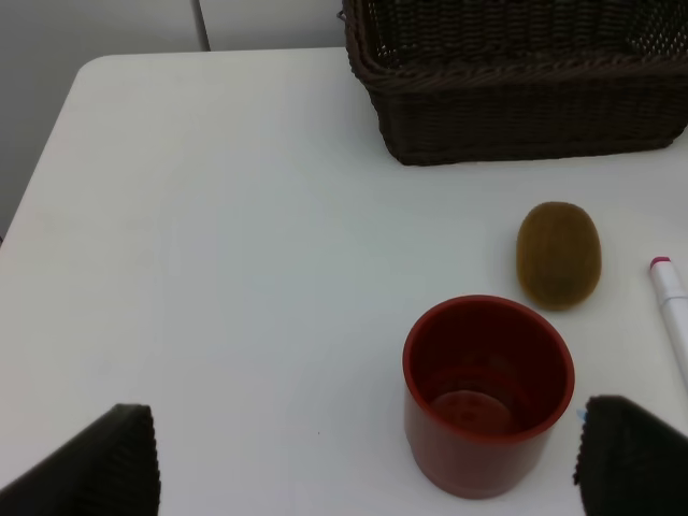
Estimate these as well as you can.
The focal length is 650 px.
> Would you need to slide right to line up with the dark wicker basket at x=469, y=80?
yes
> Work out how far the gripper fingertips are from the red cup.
27.9 cm
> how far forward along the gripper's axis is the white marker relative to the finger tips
28.7 cm
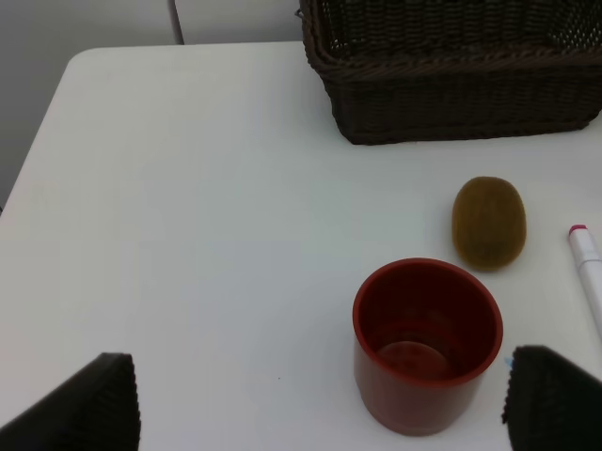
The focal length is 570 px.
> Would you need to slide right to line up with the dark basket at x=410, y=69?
yes
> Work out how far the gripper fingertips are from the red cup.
27.9 cm
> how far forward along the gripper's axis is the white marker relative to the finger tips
29.3 cm
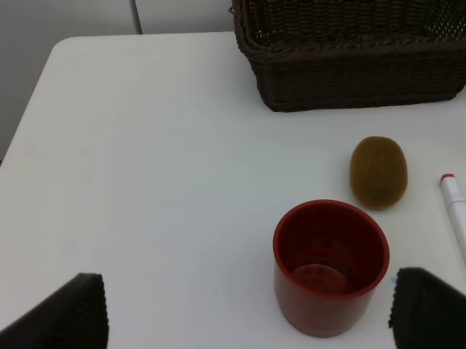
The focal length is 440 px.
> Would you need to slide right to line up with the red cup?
yes
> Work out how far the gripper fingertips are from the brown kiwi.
34.7 cm
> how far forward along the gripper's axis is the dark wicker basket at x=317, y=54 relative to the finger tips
36.3 cm
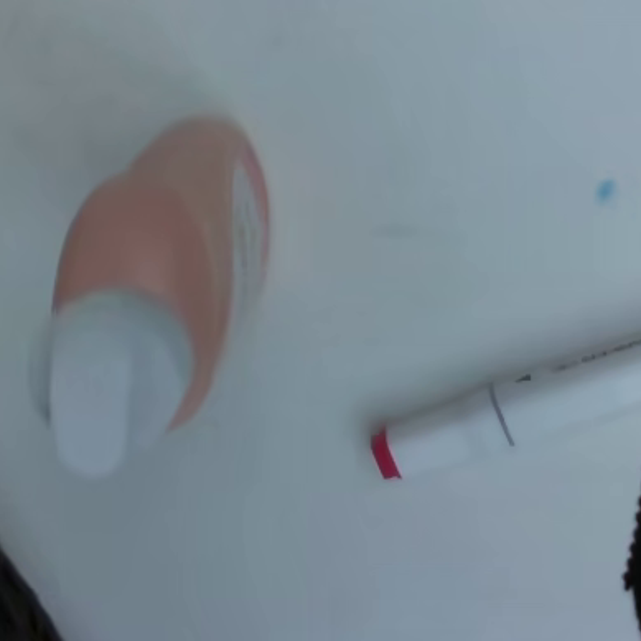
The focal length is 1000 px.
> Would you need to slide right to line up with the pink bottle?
no
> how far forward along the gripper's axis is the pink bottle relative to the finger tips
6.1 cm
